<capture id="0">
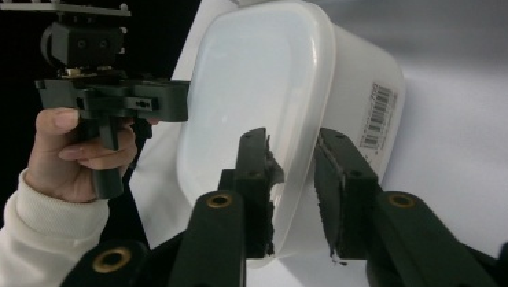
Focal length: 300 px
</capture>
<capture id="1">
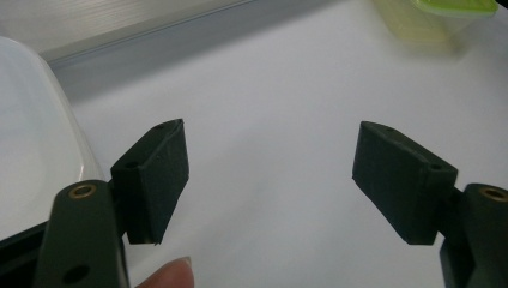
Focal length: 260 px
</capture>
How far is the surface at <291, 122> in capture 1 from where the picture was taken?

It's roughly 218 mm from the lens.

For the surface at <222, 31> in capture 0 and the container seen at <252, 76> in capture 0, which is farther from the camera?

The surface at <222, 31> in capture 0.

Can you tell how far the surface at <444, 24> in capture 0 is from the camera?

I'd estimate 142 mm.

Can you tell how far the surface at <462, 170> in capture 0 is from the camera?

Around 121 mm.

